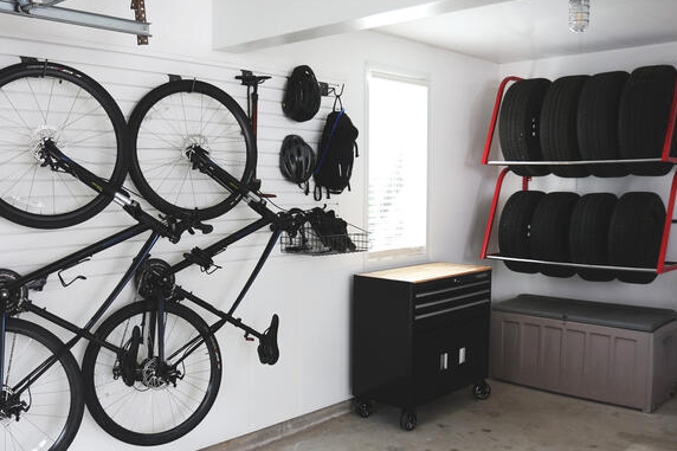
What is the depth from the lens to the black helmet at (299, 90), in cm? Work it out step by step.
Opposite edges: (301, 64), (301, 122)
Actual size across the view ≈ 33.8 cm
Size in pixels = 122 − 64 = 58 px
Focal length ≈ 660 px
Depth = focal length × actual size ÷ size in pixels = 660 × 33.8 ÷ 58 = 384.6 cm
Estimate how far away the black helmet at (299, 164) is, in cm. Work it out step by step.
Opposite edges: (288, 135), (307, 194)
Actual size across the view ≈ 37.0 cm
Size in pixels = √((307 − 288)² + (194 − 135)²) = 62 px
Depth = focal length × actual size ÷ size in pixels = 660 × 37.0 ÷ 62 = 393.9 cm
